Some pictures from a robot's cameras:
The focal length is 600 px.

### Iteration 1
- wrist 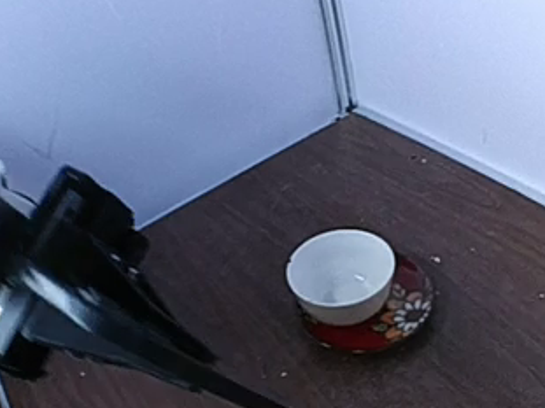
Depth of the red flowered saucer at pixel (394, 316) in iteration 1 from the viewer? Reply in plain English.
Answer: 63.6 cm, roughly.

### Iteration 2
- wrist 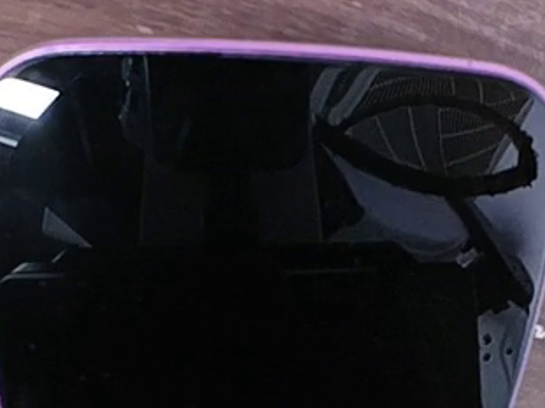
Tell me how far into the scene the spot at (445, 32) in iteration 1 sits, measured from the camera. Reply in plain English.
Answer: I'd say 79.6 cm.

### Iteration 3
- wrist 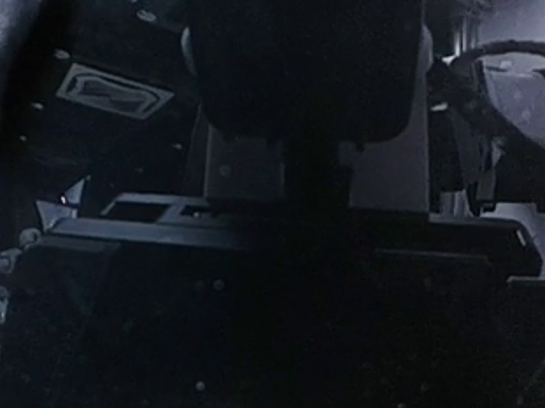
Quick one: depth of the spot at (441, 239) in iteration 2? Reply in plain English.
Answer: I'd estimate 8.1 cm.
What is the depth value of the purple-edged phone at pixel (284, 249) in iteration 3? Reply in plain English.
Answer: Its depth is about 5.8 cm.
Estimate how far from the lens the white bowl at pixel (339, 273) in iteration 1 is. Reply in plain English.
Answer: 67.6 cm or so.
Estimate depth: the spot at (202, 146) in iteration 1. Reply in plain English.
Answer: That's 95.3 cm.
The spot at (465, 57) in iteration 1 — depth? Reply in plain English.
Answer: Roughly 78.9 cm.
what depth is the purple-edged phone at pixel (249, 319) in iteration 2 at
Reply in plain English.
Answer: That's 7.9 cm.
